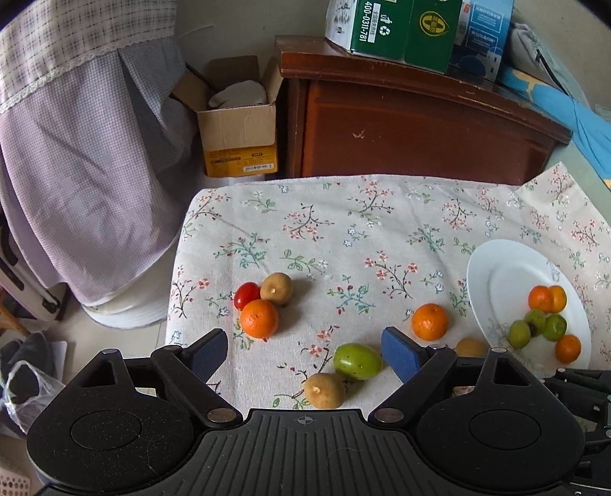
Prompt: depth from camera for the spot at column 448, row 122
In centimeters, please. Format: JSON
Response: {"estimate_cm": 30.4}

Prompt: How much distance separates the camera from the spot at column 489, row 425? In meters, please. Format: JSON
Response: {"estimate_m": 0.047}

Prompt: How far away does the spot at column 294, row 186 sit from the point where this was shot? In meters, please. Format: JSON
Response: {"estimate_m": 0.341}

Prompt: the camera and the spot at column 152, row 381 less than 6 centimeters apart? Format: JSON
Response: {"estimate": false}

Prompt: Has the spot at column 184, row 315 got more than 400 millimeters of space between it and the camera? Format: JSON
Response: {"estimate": false}

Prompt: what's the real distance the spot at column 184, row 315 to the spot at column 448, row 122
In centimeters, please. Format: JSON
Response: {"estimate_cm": 37.4}

